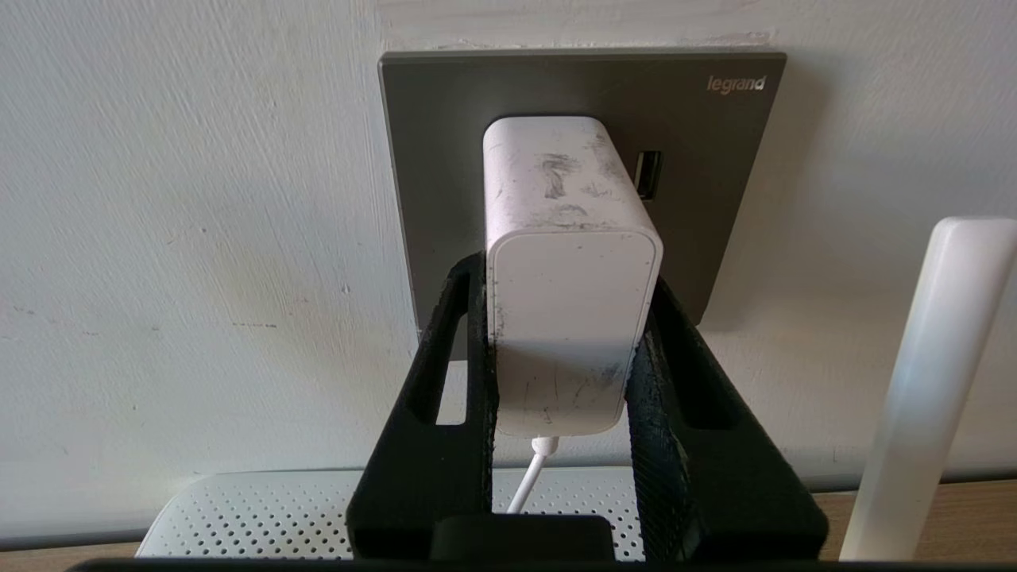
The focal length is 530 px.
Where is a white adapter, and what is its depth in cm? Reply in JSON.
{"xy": [574, 241], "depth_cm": 8.6}
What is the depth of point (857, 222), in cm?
15.1
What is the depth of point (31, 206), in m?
0.132
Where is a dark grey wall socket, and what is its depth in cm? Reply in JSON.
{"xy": [679, 104], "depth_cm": 11.6}
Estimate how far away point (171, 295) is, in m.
0.151
